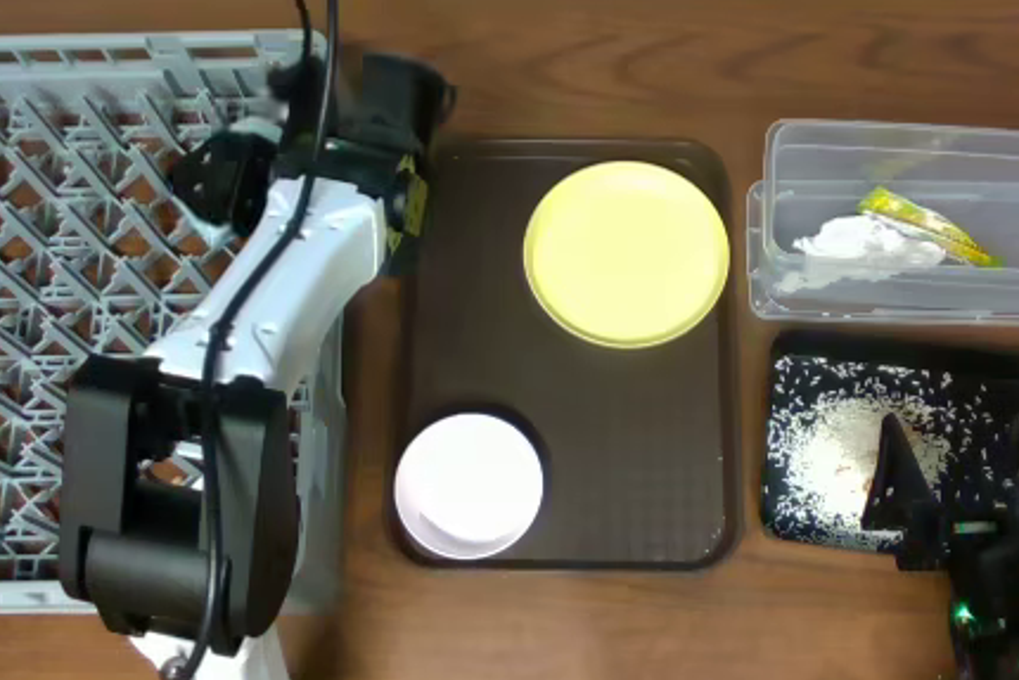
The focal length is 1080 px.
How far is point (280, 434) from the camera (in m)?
0.491
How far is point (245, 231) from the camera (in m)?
0.764
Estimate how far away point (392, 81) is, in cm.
69.7
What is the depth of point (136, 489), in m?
0.515
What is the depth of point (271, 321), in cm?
52.7
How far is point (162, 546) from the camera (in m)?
0.492
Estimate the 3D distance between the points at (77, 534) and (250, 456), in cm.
9.4
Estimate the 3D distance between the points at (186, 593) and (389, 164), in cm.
27.6
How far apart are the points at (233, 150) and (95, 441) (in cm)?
32.1
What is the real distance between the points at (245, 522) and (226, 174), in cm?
35.4
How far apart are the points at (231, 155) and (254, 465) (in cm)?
35.4
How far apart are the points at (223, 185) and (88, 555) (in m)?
0.335
